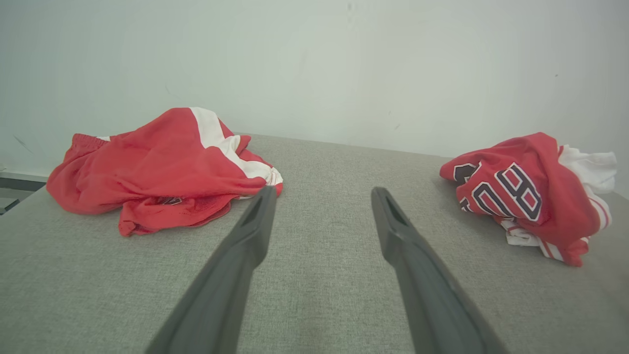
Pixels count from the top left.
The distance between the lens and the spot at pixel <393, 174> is 363 mm.
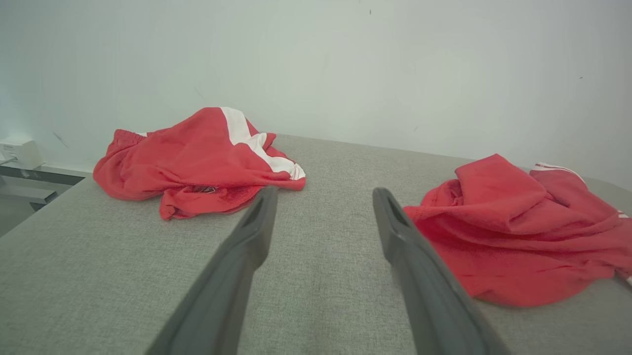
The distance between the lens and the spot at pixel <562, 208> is 249 mm.
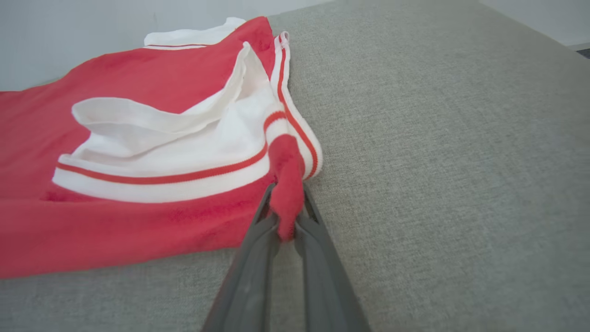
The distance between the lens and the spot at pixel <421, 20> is 222 mm.
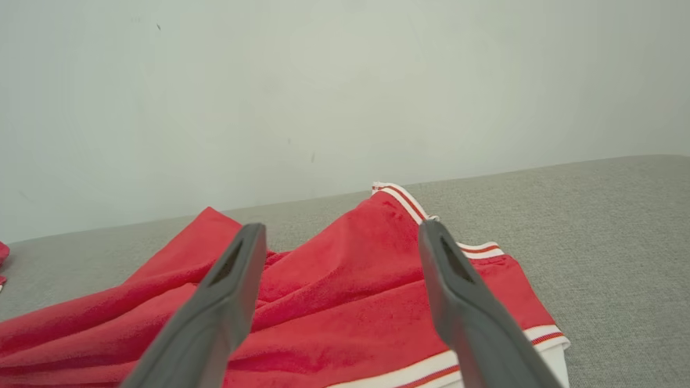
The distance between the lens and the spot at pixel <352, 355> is 210 mm.
